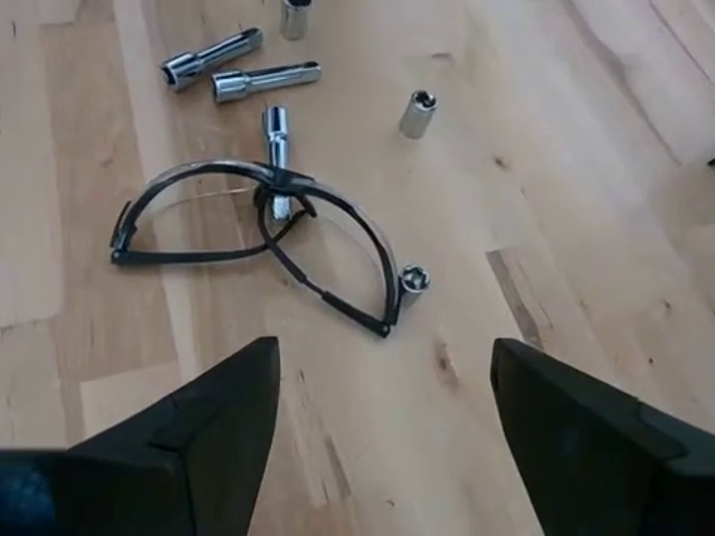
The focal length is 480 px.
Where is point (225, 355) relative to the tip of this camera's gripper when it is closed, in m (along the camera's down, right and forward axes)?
(0.023, -0.070, 0.119)

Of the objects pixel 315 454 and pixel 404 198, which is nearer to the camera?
pixel 315 454

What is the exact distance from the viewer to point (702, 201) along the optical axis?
13.30 inches

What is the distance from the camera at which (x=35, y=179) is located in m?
0.244

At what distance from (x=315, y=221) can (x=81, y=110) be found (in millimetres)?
148

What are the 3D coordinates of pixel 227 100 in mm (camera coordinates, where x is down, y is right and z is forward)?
(-102, -80, 290)

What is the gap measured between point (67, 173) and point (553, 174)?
0.292 meters

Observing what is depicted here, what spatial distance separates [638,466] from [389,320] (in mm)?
184

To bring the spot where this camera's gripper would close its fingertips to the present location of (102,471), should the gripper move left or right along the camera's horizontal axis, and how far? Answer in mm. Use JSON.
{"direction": "left", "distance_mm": 28}

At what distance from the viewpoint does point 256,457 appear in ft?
0.279

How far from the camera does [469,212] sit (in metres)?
0.294

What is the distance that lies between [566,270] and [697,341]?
88 mm

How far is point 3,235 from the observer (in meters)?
0.229

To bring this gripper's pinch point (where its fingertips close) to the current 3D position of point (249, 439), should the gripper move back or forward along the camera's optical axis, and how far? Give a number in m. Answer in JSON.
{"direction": "back", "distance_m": 0.029}

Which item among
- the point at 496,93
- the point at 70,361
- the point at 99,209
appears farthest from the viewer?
the point at 496,93

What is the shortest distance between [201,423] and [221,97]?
10.17 inches

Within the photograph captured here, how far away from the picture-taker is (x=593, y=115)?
0.351m

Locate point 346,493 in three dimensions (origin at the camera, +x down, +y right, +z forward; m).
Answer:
(0.102, -0.005, 0.215)

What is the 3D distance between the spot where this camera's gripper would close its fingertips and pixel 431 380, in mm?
144

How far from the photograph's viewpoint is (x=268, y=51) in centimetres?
31.3

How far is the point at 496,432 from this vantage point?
0.241m

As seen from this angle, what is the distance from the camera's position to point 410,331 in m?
0.254

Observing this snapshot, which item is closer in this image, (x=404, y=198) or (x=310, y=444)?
(x=310, y=444)

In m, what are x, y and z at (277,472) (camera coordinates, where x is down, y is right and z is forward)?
(0.092, -0.036, 0.213)

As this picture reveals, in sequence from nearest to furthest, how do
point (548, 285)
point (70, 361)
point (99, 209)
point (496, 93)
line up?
point (70, 361) → point (99, 209) → point (548, 285) → point (496, 93)

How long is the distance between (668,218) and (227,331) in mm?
293
